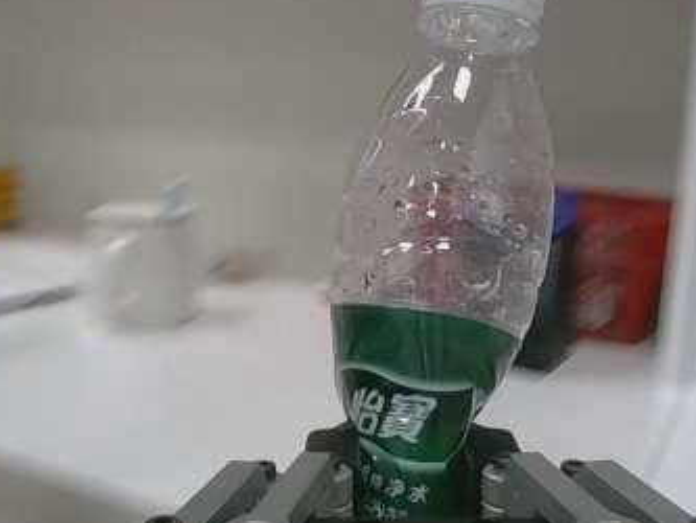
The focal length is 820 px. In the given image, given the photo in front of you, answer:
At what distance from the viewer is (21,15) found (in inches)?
43.01

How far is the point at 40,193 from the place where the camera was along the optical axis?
1146 mm

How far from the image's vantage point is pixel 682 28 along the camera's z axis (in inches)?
28.96

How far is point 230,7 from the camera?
0.957m

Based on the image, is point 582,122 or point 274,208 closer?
point 582,122

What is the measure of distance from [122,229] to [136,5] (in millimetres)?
457

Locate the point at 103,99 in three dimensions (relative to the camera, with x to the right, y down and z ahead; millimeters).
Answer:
(-319, -212, 1072)

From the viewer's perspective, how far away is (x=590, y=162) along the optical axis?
79.8cm

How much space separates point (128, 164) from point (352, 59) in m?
0.348

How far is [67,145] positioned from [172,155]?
0.591 feet

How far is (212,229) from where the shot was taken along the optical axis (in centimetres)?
101.7

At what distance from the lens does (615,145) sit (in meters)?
0.784

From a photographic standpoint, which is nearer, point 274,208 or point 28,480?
point 28,480

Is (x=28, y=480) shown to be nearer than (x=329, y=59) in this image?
Yes

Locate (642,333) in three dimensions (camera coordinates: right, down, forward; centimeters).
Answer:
(25.3, 6.2, 69.4)

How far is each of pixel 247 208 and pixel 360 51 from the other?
232 millimetres

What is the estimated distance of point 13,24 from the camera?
1.098 m

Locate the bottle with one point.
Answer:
[444,254]
